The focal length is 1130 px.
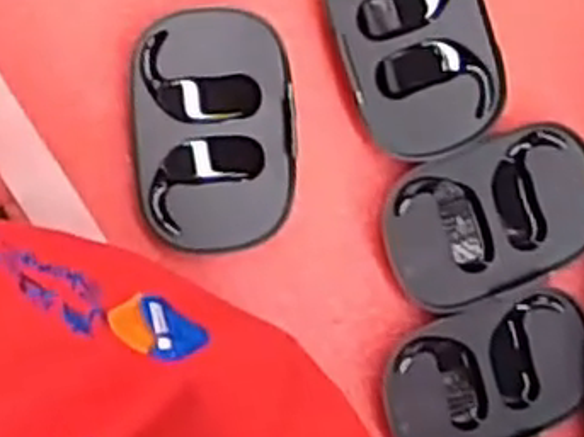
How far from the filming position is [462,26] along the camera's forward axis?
42.3 centimetres

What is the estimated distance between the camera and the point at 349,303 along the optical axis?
1.445 feet

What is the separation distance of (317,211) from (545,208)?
8.9 cm

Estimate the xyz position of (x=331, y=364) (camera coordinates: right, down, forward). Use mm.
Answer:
(15, 57, 442)

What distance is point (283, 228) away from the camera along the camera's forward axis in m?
0.434

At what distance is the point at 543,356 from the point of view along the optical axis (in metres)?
0.451

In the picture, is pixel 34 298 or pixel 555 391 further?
pixel 555 391

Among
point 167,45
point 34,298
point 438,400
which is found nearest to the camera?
point 34,298

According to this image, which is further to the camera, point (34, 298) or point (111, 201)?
point (111, 201)

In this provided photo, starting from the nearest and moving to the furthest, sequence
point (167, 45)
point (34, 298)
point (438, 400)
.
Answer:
1. point (34, 298)
2. point (167, 45)
3. point (438, 400)

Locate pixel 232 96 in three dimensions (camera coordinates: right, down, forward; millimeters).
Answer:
(-22, -44, 406)

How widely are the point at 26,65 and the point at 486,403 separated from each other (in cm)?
21.8

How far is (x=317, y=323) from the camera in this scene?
0.440 metres

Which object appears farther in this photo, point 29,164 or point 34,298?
point 29,164

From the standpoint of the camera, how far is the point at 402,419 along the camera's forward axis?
0.435m

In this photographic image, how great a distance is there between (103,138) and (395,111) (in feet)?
0.358

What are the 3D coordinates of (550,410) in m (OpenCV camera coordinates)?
(0.103, 0.076, 0.454)

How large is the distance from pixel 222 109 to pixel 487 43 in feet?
0.340

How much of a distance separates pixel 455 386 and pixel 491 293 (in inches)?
1.53

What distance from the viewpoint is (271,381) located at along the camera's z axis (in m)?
0.319

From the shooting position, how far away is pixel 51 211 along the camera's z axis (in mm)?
412

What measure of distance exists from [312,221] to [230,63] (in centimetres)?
7.1

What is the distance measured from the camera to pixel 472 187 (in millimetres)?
432
